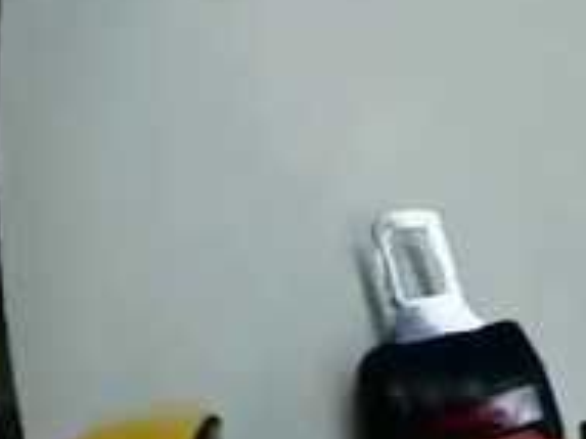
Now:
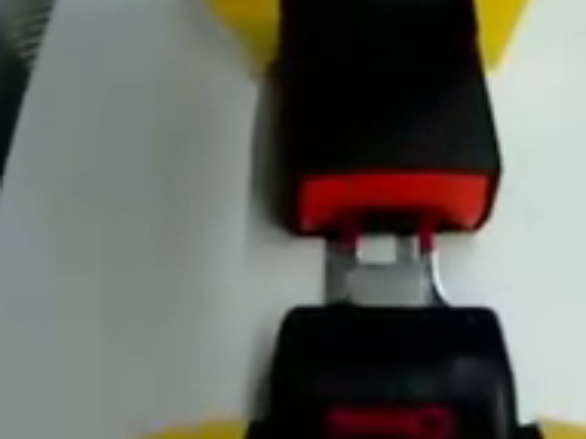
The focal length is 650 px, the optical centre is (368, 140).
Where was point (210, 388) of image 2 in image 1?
[143, 42]
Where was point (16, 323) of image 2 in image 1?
[20, 47]
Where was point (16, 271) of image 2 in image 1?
[16, 24]
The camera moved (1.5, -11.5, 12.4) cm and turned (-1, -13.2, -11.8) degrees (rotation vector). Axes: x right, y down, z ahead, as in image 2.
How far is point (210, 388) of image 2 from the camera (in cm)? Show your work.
Match in image 1: (143, 42)
Lens distortion: too large to triangulate
Estimated depth: about 14.2 cm
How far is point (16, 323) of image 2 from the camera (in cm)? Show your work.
Match in image 1: (20, 47)
Lens distortion: too large to triangulate
Estimated depth: about 14.7 cm
